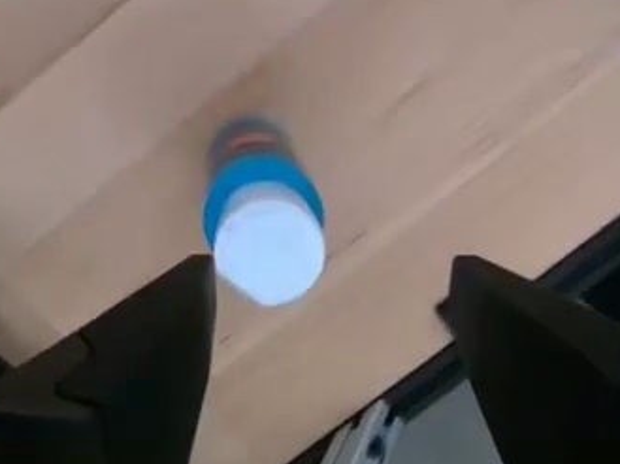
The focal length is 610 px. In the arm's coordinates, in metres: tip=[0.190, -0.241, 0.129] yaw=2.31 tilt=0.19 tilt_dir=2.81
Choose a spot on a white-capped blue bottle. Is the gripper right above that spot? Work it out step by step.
White-capped blue bottle: at (262, 214)
Going straight down, the gripper lands at: (299, 221)
Error right in the image ≈ -0.008 m
Error up in the image ≈ 0.002 m
Image right, in the arm's axes = (cos(yaw), sin(yaw)) = (cos(2.31), sin(2.31)) = (-0.674, 0.739)
Image up, in the arm's axes = (-sin(yaw), cos(yaw)) = (-0.739, -0.674)
Move = error right × image right + error up × image up = -0.008 × (-0.674, 0.739) + 0.002 × (-0.739, -0.674) = (0.004, -0.007) m
Goal = tip + move = (0.190, -0.241) + (0.004, -0.007) = (0.194, -0.248) m
Distance to move = √(0.004² + (-0.007)²) = 0.008 m
Lined up (within 0.02 m)? 0.008 < 0.02, so yes
